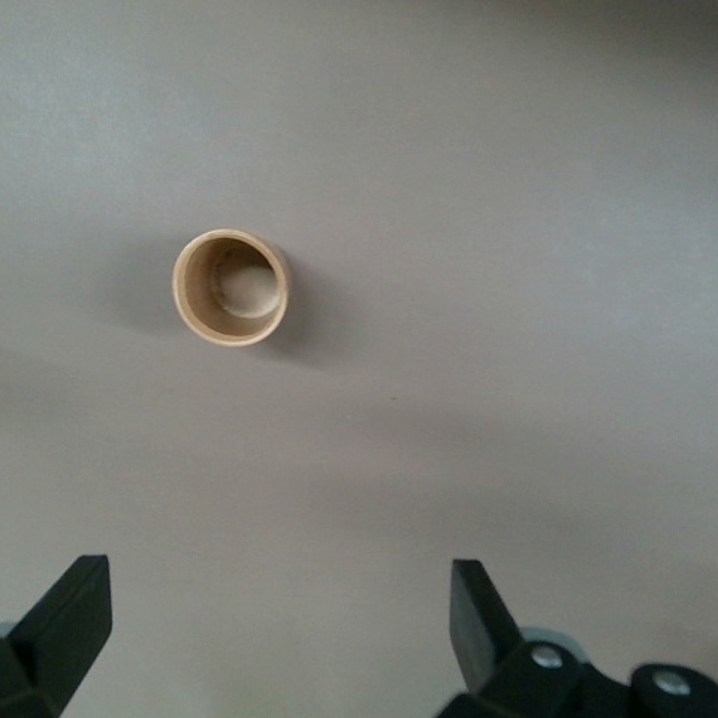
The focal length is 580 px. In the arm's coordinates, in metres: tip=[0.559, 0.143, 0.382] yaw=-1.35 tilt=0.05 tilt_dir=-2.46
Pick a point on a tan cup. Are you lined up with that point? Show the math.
Tan cup: at (229, 277)
Going straight down, the gripper lands at: (300, 359)
Gap right in the image ≈ -0.061 m
Gap up in the image ≈ 0.077 m
Image right, in the arm's axes = (cos(yaw), sin(yaw)) = (cos(-1.35), sin(-1.35)) = (0.219, -0.976)
Image up, in the arm's axes = (-sin(yaw), cos(yaw)) = (0.976, 0.219)
Move = gap right × image right + gap up × image up = -0.061 × (0.219, -0.976) + 0.077 × (0.976, 0.219) = (0.062, 0.076) m
Target = tip + move = (0.559, 0.143) + (0.062, 0.076) = (0.621, 0.219) m
Length of the move = √(0.062² + 0.076²) = 0.098 m
Lined up (within 0.02 m)? 0.098 ≥ 0.02, so no
